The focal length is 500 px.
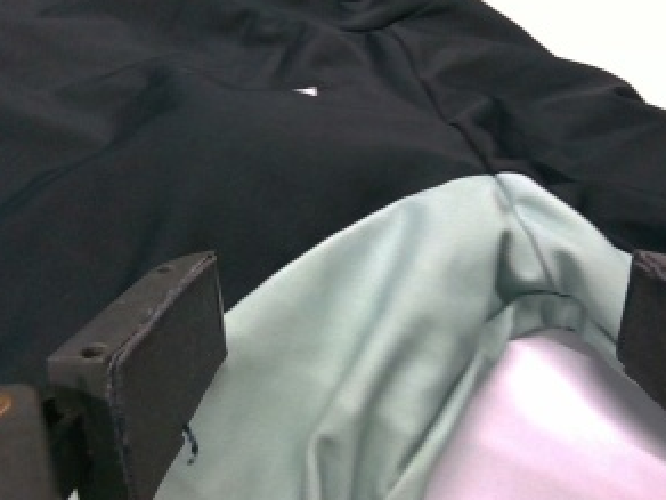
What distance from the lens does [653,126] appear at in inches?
6.76

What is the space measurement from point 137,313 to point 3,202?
0.103m

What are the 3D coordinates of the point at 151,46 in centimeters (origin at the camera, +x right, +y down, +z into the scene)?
(-7.8, -8.9, 22.1)

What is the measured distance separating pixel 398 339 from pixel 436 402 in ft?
0.055

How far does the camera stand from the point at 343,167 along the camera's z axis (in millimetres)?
136

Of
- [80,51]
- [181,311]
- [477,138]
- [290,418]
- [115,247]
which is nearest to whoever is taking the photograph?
[181,311]

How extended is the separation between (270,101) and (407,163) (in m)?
0.046

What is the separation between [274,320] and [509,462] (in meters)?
0.064

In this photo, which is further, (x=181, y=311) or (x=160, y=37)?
(x=160, y=37)

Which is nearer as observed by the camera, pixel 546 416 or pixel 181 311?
pixel 181 311

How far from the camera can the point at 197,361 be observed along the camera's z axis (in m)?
0.084

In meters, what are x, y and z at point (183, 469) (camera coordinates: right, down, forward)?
(-0.027, 0.040, 0.094)

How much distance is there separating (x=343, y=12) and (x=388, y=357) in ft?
0.617

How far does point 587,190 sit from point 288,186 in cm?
9.9

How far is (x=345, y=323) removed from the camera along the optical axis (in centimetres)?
11.7

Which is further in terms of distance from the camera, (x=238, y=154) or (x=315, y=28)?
(x=315, y=28)

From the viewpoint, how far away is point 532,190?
0.438 ft

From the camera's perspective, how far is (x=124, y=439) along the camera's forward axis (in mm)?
64

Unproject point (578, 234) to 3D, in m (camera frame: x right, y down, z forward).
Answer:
(0.064, -0.004, 0.124)

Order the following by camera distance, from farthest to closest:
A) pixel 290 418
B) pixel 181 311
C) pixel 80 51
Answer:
1. pixel 80 51
2. pixel 290 418
3. pixel 181 311

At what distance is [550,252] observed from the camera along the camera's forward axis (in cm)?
12.4

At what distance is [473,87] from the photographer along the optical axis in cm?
19.5

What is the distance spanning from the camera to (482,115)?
0.592 ft
